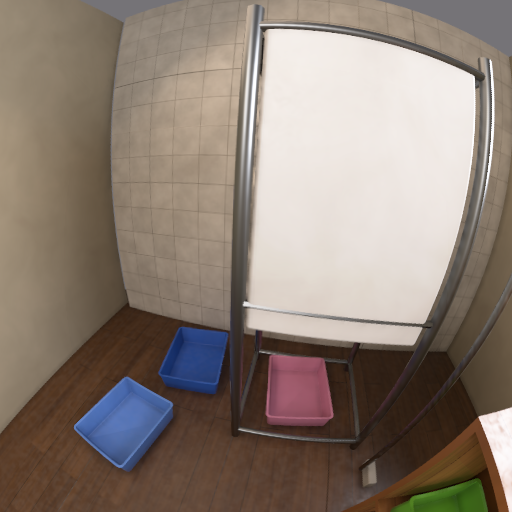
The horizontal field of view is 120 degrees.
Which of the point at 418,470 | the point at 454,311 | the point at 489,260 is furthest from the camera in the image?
the point at 454,311

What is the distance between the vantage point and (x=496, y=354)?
1053 millimetres

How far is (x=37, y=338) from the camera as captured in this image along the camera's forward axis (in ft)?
3.704

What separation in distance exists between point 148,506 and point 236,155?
153.8cm

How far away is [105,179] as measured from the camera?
1.694 metres

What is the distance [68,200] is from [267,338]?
74.47 inches

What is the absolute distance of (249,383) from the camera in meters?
1.414

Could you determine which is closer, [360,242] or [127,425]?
[360,242]

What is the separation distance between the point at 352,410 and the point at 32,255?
7.531ft

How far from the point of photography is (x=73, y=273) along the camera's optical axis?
1.489m

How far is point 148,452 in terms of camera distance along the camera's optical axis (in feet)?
3.097

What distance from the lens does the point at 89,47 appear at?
102.5cm

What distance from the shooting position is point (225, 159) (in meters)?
1.499

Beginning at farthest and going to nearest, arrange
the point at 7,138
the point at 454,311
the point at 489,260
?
the point at 454,311 > the point at 489,260 > the point at 7,138

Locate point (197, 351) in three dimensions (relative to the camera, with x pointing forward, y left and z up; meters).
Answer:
(1.752, 0.450, -0.735)

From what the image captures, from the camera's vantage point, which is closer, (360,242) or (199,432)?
(360,242)

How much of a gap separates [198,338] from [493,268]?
2439 millimetres

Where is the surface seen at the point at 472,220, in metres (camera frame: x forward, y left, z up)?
(0.512, -0.632, 0.104)

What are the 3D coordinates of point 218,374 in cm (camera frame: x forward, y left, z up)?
(141.2, 23.7, -74.9)

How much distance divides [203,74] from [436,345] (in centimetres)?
288.3

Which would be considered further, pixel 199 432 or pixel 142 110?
pixel 142 110

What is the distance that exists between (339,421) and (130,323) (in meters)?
1.855

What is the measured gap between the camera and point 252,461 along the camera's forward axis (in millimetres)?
986
